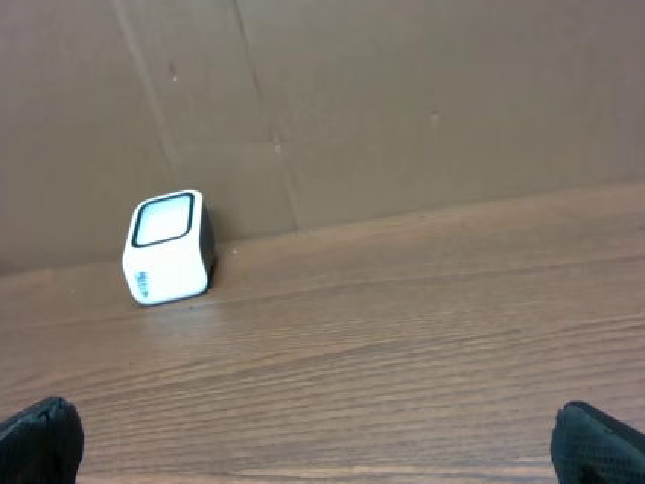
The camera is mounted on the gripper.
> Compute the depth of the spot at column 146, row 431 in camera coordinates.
14.7 inches.
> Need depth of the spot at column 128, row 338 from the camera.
19.8 inches.
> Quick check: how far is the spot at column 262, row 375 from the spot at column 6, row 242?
22.3 inches.
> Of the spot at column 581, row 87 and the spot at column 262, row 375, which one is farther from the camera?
The spot at column 581, row 87.
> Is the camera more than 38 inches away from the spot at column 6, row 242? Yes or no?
No.
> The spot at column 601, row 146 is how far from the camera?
21.7 inches.
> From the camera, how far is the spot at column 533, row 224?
20.5 inches.
